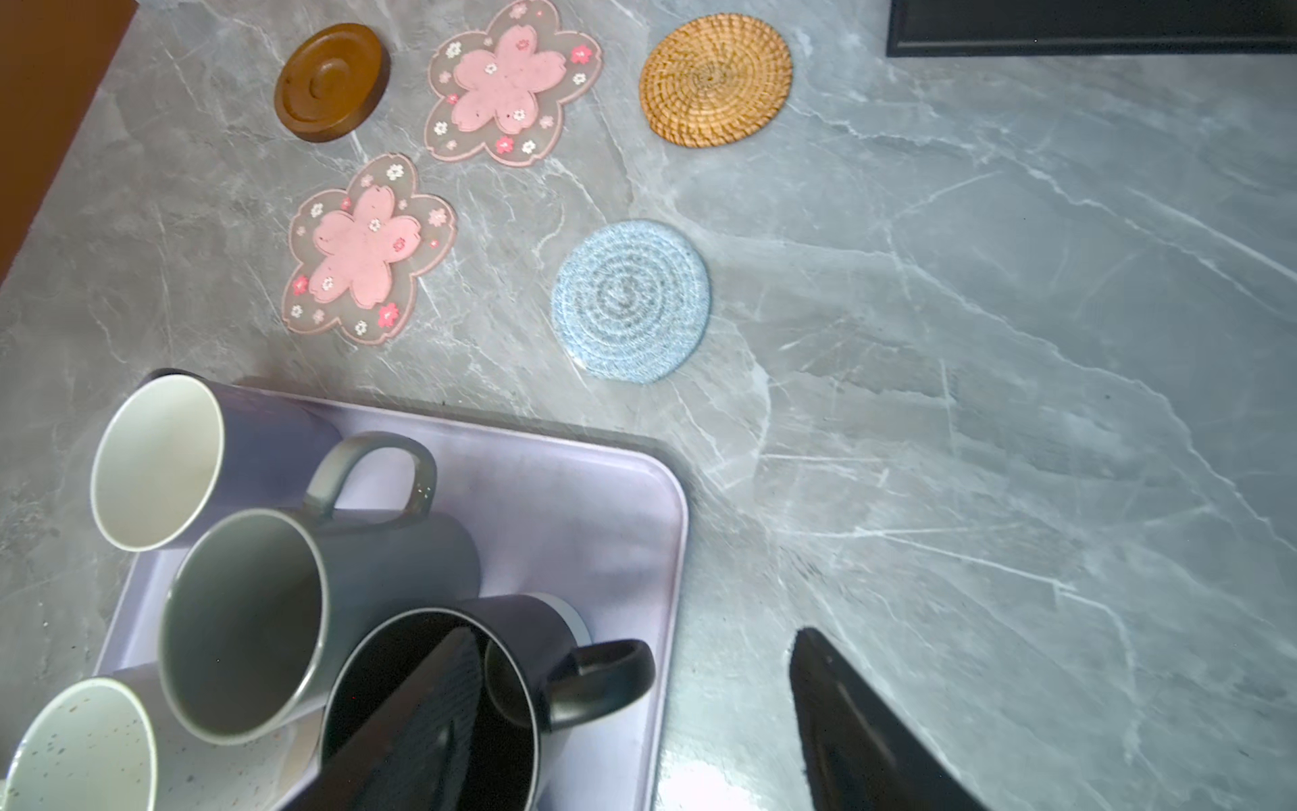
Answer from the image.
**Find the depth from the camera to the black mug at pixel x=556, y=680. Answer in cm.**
About 17.5 cm from the camera.

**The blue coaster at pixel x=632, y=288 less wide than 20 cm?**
Yes

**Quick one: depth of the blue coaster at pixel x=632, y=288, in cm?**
Roughly 29.7 cm from the viewpoint.

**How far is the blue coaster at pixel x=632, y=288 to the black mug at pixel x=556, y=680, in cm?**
Approximately 20.9 cm.

